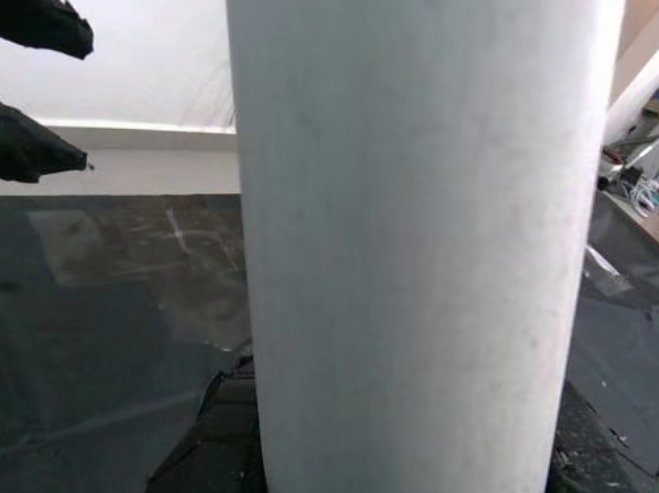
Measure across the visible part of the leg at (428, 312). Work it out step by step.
Actual size ≈ 3.4 cm
Endpoints: (251, 312), (574, 312)
Apparent size = 574 - 251 = 323 px
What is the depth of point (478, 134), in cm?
4.9
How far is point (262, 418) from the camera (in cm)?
6.1
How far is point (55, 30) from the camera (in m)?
0.240
